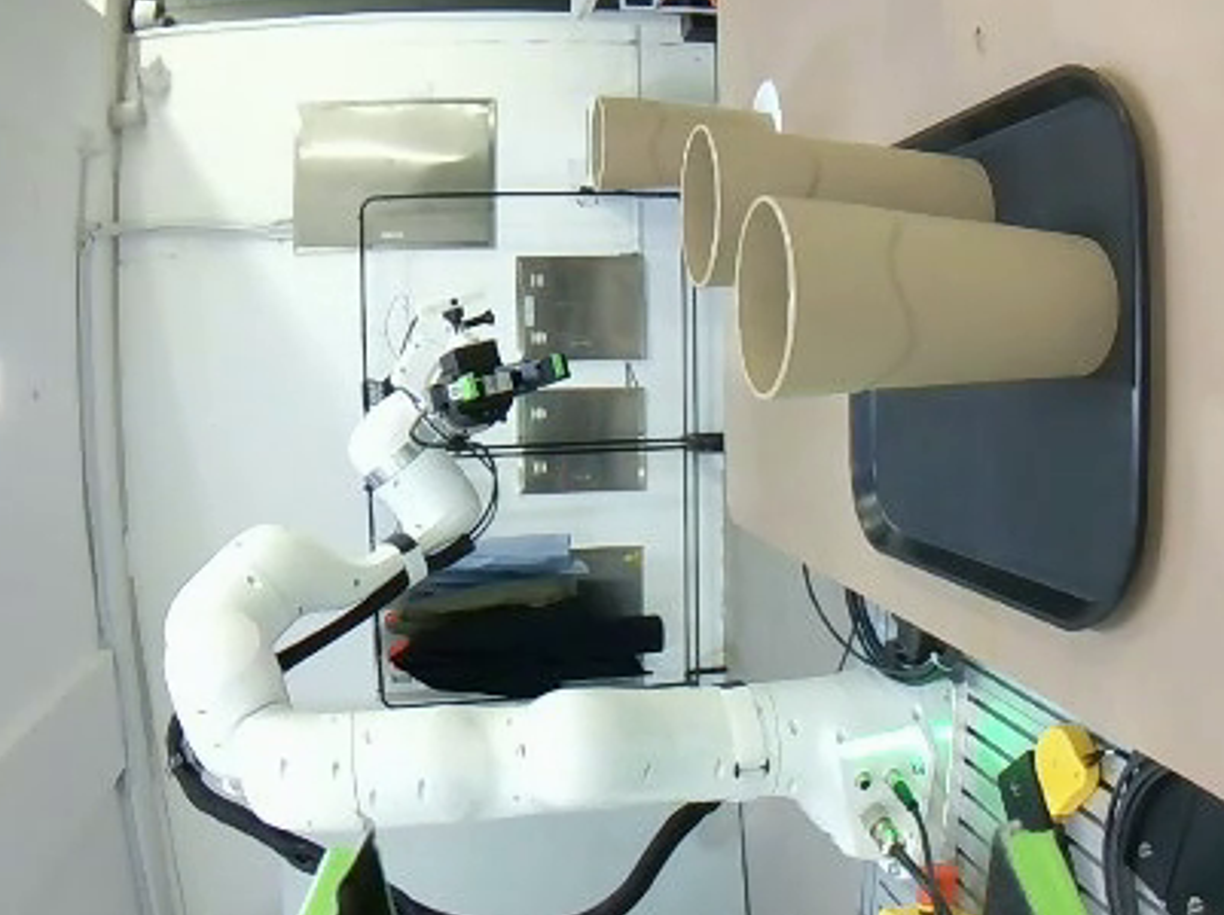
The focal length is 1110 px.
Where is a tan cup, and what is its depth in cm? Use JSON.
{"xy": [859, 297], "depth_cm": 42.4}
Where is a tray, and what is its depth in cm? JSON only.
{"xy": [1002, 486], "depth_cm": 57.7}
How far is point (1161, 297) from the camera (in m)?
0.43
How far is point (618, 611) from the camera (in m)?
4.22
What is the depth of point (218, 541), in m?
4.08
